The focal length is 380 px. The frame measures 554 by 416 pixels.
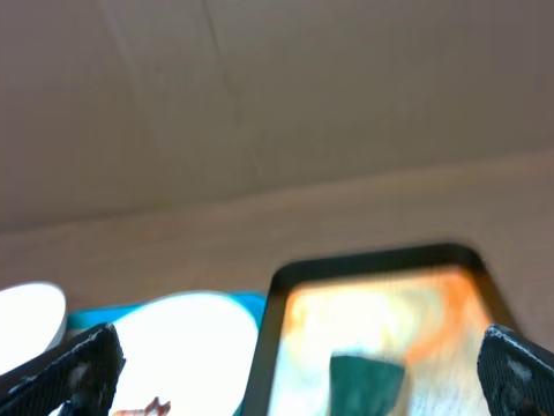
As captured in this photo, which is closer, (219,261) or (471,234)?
(471,234)

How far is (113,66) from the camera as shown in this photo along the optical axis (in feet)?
1.930

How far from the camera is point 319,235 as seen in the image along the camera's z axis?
0.491 metres

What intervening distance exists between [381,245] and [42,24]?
58.7 centimetres

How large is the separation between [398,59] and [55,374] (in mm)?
553

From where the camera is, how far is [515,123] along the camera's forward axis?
1.759 ft

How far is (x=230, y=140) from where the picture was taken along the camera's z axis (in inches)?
24.38

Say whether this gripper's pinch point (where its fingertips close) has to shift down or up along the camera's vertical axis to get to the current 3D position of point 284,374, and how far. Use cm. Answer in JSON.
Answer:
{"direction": "down", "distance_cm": 9.7}

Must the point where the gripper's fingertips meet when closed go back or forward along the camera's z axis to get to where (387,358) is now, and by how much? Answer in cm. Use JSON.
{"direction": "forward", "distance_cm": 19.0}

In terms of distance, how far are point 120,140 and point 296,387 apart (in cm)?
52.6

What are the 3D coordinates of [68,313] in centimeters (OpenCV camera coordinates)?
(-25.4, 12.9, 47.1)

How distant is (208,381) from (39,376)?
0.272 metres

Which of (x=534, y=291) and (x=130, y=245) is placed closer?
(x=534, y=291)

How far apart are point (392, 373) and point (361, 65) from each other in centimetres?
42.9

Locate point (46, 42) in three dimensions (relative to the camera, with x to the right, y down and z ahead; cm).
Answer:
(-35.1, -25.3, 58.7)

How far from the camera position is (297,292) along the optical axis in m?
0.373

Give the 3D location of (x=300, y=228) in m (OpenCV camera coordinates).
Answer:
(0.034, 0.028, 0.518)

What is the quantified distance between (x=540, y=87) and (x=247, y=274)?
48.4 cm

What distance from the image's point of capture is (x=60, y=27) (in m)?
0.571

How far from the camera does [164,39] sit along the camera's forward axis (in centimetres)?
55.7

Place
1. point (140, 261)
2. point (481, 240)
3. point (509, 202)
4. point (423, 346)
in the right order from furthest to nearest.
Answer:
point (140, 261) > point (509, 202) > point (481, 240) > point (423, 346)

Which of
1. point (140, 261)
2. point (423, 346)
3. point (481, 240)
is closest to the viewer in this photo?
point (423, 346)

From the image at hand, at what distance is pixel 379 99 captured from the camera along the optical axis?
0.551m

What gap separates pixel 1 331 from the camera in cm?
43.9

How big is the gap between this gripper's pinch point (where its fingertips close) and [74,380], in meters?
0.049

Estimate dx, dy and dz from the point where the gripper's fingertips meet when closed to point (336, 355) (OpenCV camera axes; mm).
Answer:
(38, 73, 176)

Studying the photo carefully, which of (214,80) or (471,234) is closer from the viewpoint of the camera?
(471,234)
